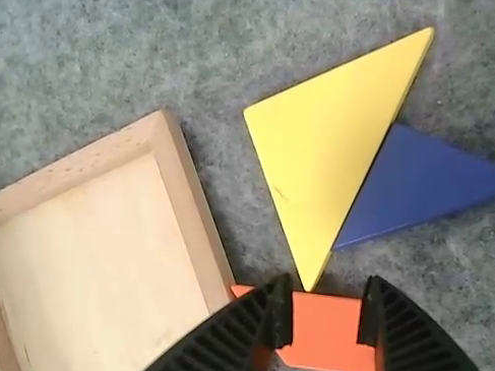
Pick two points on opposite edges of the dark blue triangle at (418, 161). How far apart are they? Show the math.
Real size ≈ 3.1 cm
Edges: (407, 126), (436, 219)
Size in pixels = √((436 − 407)² + (219 − 126)²) = 97 px
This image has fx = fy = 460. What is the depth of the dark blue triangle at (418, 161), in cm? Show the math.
Distance from the camera = focal length × real size / size in pixels = 460 × 3.1 / 97 = 14.7 cm
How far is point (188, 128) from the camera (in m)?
0.18
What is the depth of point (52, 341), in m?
0.20
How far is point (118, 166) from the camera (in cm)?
18.3
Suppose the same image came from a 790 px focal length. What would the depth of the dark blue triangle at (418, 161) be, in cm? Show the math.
Distance from the camera = focal length × real size / size in pixels = 790 × 3.1 / 97 = 25.2 cm
